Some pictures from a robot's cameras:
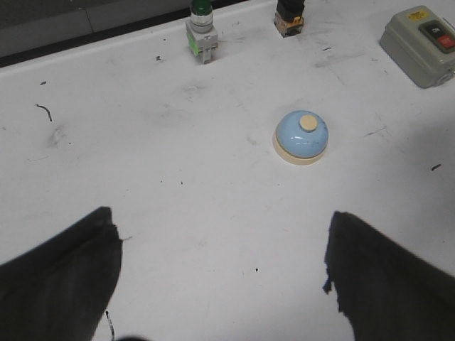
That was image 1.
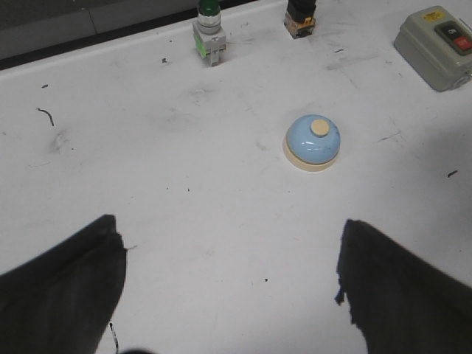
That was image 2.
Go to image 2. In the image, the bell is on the right.
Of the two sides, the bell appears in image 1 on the right.
